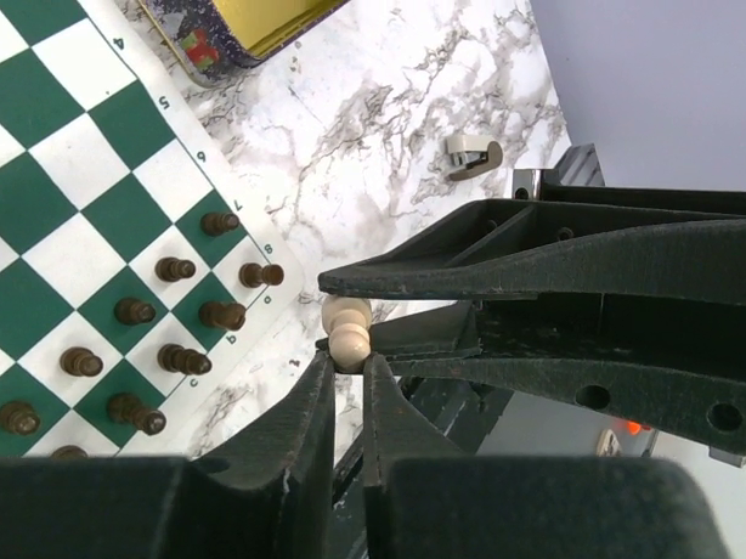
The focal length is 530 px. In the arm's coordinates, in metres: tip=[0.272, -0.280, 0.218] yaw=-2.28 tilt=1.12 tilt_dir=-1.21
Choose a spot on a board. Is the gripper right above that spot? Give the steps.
Board: pixel (44, 173)
Where the gripper would land: (101, 341)
Gap right in the image ≈ -0.032 m
Gap up in the image ≈ 0.086 m
Image right, in the arm's axes = (cos(yaw), sin(yaw)) = (cos(-2.28), sin(-2.28)) = (-0.651, -0.759)
Image up, in the arm's axes = (-sin(yaw), cos(yaw)) = (0.759, -0.651)
Move = gap right × image right + gap up × image up = -0.032 × (-0.651, -0.759) + 0.086 × (0.759, -0.651) = (0.086, -0.032) m
Goal = tip + move = (0.272, -0.280) + (0.086, -0.032) = (0.358, -0.312) m
Distance to move = √(0.086² + (-0.032)²) = 0.092 m
Lined up (within 0.02 m)? 0.092 ≥ 0.02, so no
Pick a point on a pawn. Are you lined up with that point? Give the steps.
Pawn: pixel (259, 276)
Where the gripper would land: (101, 341)
Gap right in the image ≈ 0.092 m
Gap up in the image ≈ 0.040 m
Image right, in the arm's axes = (cos(yaw), sin(yaw)) = (cos(-2.28), sin(-2.28)) = (-0.651, -0.759)
Image up, in the arm's axes = (-sin(yaw), cos(yaw)) = (0.759, -0.651)
Move = gap right × image right + gap up × image up = 0.092 × (-0.651, -0.759) + 0.040 × (0.759, -0.651) = (-0.030, -0.096) m
Goal = tip + move = (0.272, -0.280) + (-0.030, -0.096) = (0.242, -0.376) m
Distance to move = √((-0.030)² + (-0.096)²) = 0.101 m
Lined up (within 0.02 m)? 0.101 ≥ 0.02, so no
